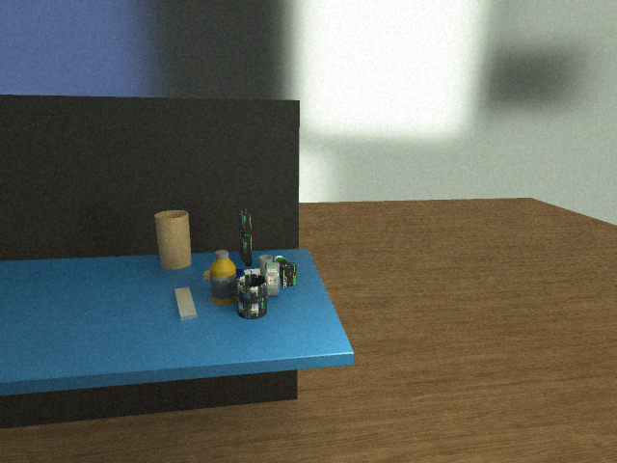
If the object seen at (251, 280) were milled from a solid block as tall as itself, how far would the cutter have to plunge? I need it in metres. 0.074
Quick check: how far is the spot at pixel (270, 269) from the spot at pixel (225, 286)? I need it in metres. 0.113
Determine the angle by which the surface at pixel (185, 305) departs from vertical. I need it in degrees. 90
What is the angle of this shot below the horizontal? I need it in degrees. 18
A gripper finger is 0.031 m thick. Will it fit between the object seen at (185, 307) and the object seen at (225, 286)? yes
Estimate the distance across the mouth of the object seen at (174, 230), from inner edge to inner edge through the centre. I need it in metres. 0.084
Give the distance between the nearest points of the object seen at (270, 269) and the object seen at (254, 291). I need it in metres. 0.016
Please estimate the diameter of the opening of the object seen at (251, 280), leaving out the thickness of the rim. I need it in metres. 0.064
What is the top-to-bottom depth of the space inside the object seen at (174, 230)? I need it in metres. 0.148
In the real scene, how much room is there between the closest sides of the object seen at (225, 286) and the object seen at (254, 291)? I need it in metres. 0.030
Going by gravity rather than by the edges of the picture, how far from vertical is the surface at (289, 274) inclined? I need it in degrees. 0
